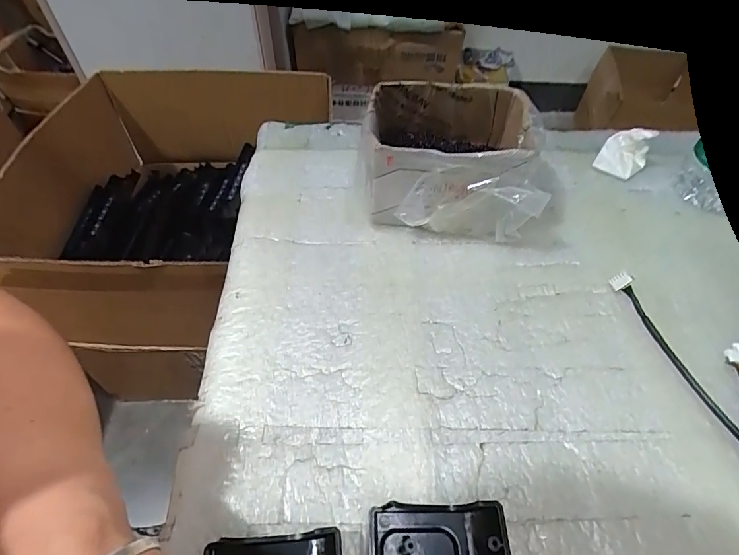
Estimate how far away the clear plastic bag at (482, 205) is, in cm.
33.5
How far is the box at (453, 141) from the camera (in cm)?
35.7
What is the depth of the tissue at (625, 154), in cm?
40.9
